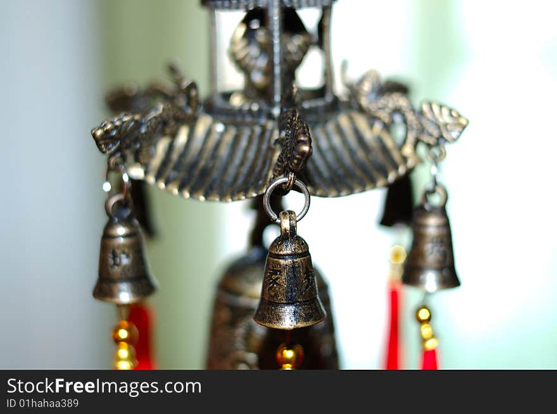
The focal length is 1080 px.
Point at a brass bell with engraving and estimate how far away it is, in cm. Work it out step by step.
Pixel: (241, 308)
Edge pixels: (254, 200), (276, 366)
Size in pixels = sqrt((276 - 254)^2 + (366 - 200)^2) = 167 px
Actual size: about 5.4 cm
Distance = focal length * actual size / size in pixels = 1080 * 5.4 / 167 = 34.9 cm
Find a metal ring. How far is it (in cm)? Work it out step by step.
Pixel: (276, 184)
Edge pixels: (263, 200), (309, 196)
Size in pixels = sqrt((309 - 263)^2 + (200 - 196)^2) = 46 px
Actual size: about 1.2 cm
Distance = focal length * actual size / size in pixels = 1080 * 1.2 / 46 = 28.2 cm
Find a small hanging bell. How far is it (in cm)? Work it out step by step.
Pixel: (288, 282)
Edge pixels: (288, 210), (288, 330)
Size in pixels = 330 - 210 = 120 px
Actual size: about 3.1 cm
Distance = focal length * actual size / size in pixels = 1080 * 3.1 / 120 = 27.9 cm
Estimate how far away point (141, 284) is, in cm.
31.9
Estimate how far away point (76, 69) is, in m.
0.493
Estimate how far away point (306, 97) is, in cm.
33.4
